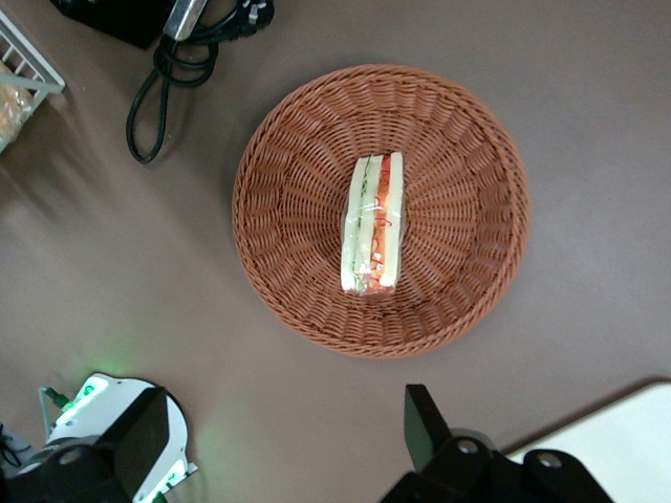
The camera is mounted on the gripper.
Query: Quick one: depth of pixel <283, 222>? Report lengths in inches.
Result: Somewhere near 18.2 inches.
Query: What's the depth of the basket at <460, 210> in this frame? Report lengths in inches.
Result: It's 16.7 inches away.
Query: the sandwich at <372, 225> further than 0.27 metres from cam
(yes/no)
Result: yes
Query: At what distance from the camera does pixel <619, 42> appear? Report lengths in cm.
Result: The camera is 38.3 centimetres from pixel <619, 42>.
